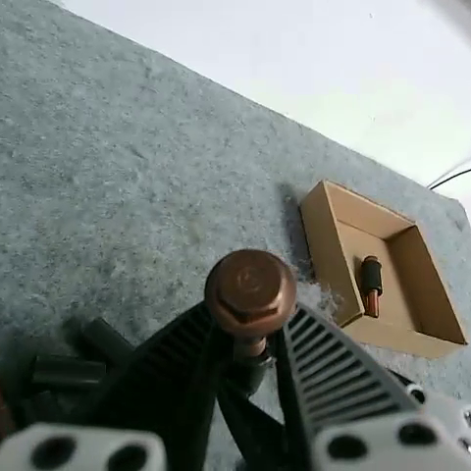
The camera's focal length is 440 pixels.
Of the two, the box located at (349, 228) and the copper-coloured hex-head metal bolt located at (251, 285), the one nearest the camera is the copper-coloured hex-head metal bolt.
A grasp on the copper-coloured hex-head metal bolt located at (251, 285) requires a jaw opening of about 20 mm.
